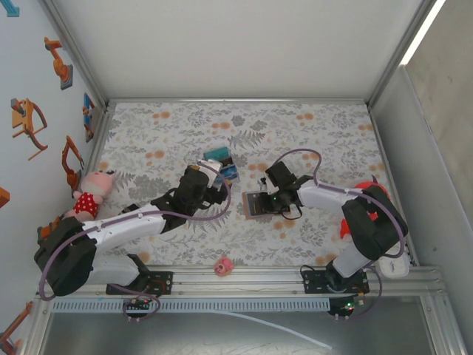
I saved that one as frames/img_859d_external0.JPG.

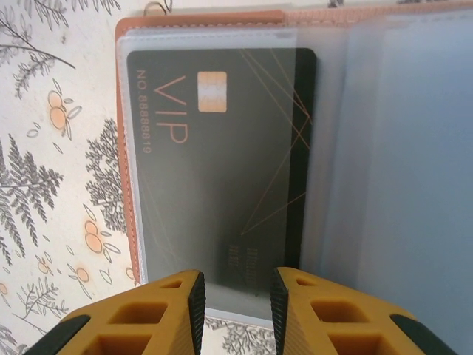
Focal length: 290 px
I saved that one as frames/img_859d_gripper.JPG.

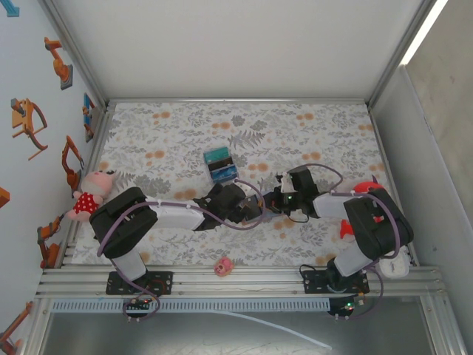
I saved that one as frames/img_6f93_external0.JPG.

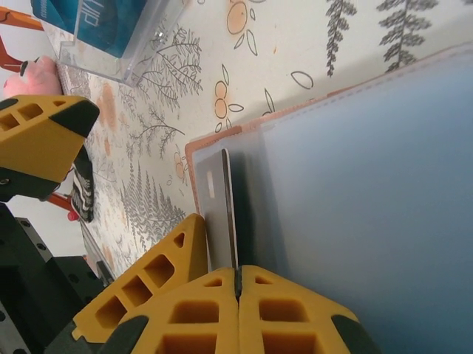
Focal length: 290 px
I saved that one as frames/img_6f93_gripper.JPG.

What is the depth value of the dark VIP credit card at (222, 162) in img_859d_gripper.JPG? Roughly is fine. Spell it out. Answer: Eighty-eight millimetres
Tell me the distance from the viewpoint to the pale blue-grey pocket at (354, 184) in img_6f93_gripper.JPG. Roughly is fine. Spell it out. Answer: Seventy-eight millimetres
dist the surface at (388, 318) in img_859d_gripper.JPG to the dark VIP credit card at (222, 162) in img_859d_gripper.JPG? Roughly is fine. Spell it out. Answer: Fifty-seven millimetres
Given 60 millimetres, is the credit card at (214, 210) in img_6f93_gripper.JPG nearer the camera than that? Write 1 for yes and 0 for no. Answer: 0
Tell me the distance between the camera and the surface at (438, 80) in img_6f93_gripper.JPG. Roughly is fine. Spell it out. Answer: Sixty-two millimetres
